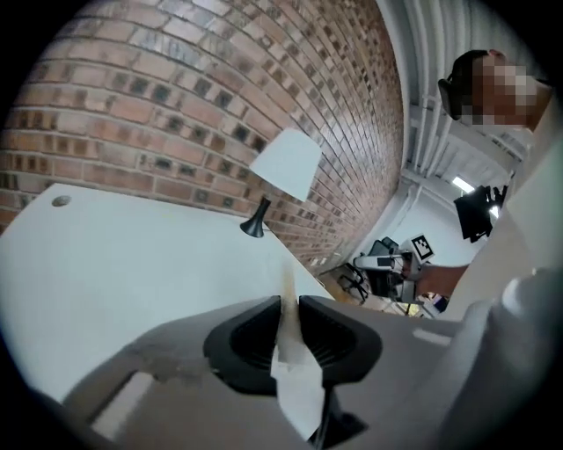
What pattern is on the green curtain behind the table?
It's a brick wall, not a curtain.
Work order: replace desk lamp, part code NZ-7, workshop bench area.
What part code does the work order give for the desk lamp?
The work order gives the part code NZ-7.
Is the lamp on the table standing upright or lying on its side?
The lamp is standing upright on its base.
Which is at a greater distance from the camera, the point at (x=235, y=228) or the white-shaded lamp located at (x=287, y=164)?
point at (x=235, y=228)
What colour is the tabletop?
The tabletop is white.
